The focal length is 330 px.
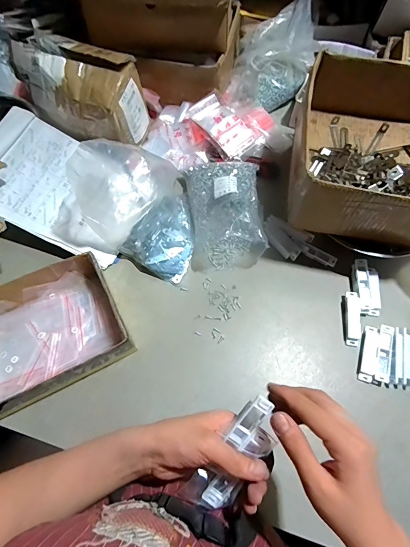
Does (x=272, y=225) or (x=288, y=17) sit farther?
(x=288, y=17)

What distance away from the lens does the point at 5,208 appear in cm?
59.5

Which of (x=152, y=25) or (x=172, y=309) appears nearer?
(x=172, y=309)

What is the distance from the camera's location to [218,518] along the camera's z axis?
351 millimetres

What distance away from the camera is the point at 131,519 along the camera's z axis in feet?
0.912

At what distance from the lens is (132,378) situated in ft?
1.736

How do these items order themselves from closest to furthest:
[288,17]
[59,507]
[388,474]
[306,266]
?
[59,507] → [388,474] → [306,266] → [288,17]

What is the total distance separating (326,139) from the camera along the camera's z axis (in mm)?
657

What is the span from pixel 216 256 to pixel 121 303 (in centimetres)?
19.6

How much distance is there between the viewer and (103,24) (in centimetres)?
63.4

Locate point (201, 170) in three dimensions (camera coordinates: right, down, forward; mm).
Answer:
(-7, -204, 648)

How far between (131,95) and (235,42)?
333mm

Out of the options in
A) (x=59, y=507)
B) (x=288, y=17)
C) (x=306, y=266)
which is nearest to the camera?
(x=59, y=507)

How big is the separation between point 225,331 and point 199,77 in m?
0.559

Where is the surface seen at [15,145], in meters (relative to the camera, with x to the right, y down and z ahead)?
(-0.363, -0.244, 0.626)

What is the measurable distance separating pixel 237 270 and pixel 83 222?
1.004ft

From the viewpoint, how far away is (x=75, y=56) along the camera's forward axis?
1.974ft

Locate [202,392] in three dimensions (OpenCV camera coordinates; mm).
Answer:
(-4, 191, 528)

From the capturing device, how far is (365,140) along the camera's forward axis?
2.147ft

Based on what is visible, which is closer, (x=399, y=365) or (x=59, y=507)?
(x=59, y=507)

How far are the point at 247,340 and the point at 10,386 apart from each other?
37.6 centimetres

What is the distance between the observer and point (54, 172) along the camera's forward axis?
638 millimetres

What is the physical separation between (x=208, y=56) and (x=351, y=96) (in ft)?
1.015
